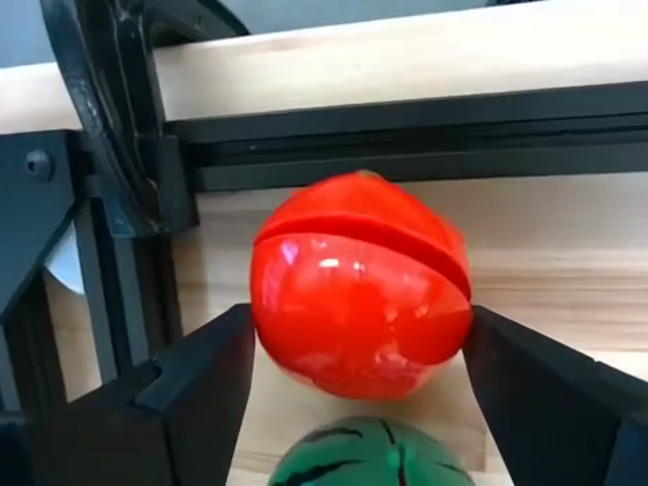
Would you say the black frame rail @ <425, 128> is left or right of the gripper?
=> right
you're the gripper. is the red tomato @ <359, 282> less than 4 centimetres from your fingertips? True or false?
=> true
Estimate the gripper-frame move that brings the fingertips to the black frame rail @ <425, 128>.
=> right by 1.6 centimetres, then up by 4.6 centimetres, then forward by 1.6 centimetres
